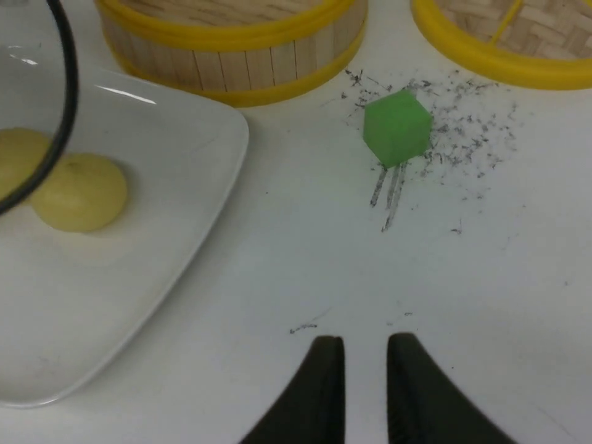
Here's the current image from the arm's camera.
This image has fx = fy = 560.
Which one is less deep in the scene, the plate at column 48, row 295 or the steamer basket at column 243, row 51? the plate
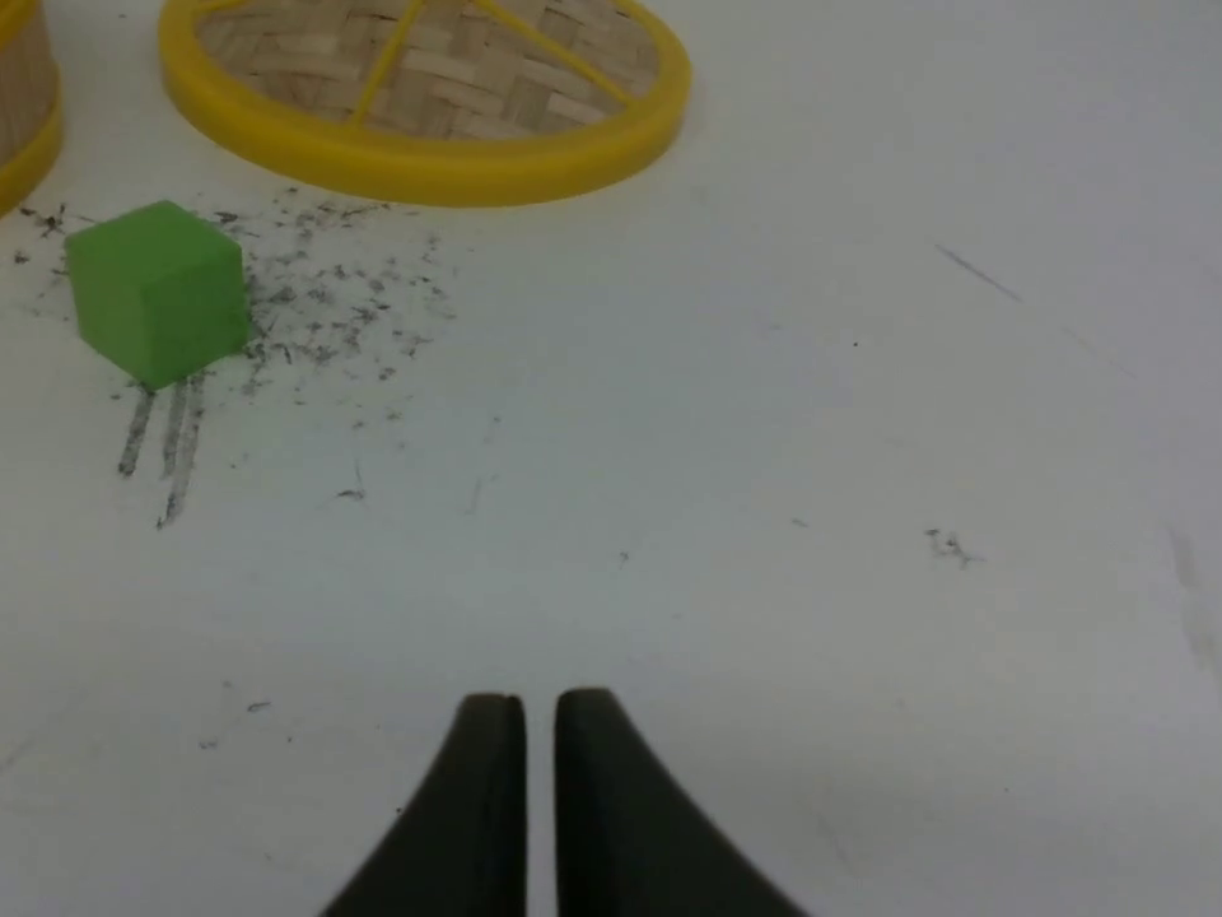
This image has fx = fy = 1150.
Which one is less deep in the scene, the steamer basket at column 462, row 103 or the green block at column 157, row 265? the green block
